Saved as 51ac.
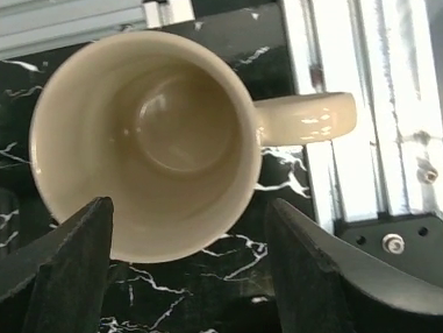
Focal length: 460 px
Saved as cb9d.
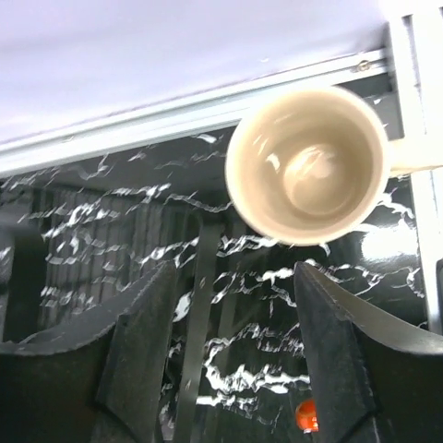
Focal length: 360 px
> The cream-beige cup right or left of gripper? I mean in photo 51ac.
left
